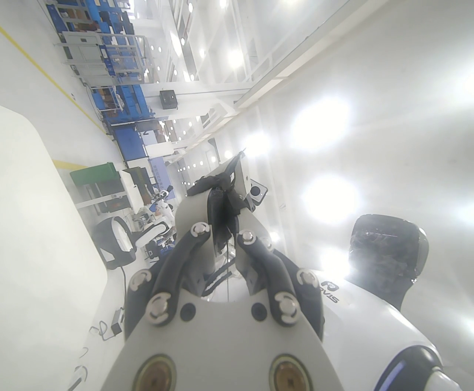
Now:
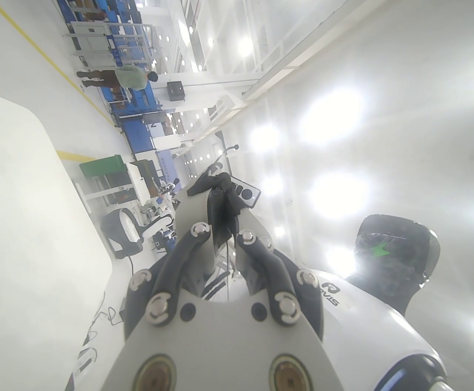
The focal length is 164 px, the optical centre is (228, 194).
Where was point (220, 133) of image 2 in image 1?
[213, 141]
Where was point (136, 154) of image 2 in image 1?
[128, 162]
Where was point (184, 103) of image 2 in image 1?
[177, 111]
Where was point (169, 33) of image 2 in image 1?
[161, 44]
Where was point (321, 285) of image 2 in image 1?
[321, 284]
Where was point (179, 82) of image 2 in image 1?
[172, 91]
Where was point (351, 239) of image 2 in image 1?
[345, 241]
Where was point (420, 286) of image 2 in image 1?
[413, 281]
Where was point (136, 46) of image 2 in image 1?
[129, 56]
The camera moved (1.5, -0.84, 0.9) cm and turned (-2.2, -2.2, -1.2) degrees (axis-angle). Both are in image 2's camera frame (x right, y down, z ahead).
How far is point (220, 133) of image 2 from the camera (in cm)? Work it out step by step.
Match in image 1: (213, 141)
Lens distortion: small
With the camera's turn undone = (213, 141) rotated by (2.2, 2.2, 1.2) degrees = (220, 134)
Shift in y = 134 − 133 = 1 px, too small to triangulate
Estimated depth ≈ 722.9 cm
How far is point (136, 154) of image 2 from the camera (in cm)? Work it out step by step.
Match in image 1: (128, 162)
Lens distortion: small
With the camera's turn undone = (128, 162) rotated by (2.2, 2.2, 1.2) degrees = (136, 154)
Shift in x = 136 − 136 = 0 px, too small to triangulate
Estimated depth ≈ 590.4 cm
